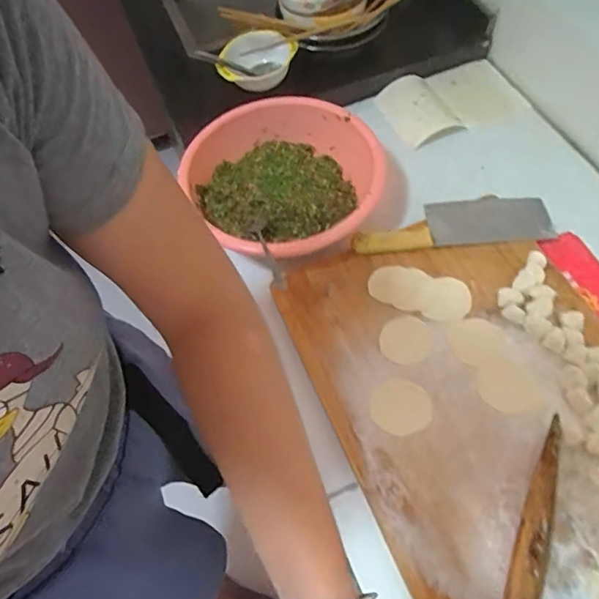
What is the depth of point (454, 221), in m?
0.73
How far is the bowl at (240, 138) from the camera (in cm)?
79.1
